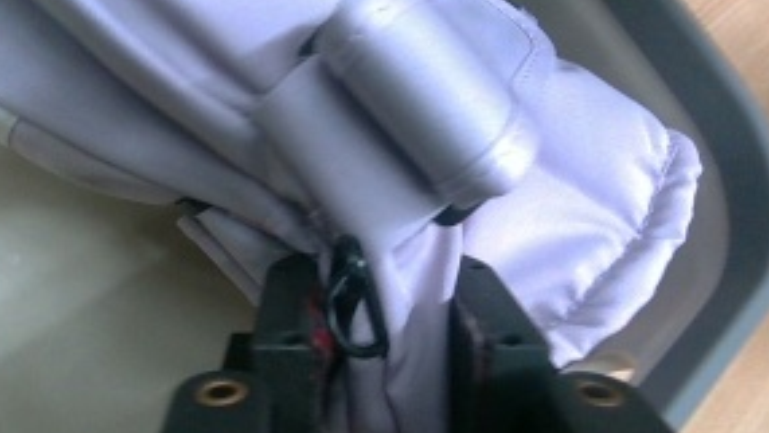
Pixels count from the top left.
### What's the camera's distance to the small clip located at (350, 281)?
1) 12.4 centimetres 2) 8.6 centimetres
2) 8.6 centimetres

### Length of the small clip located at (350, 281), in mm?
17 millimetres

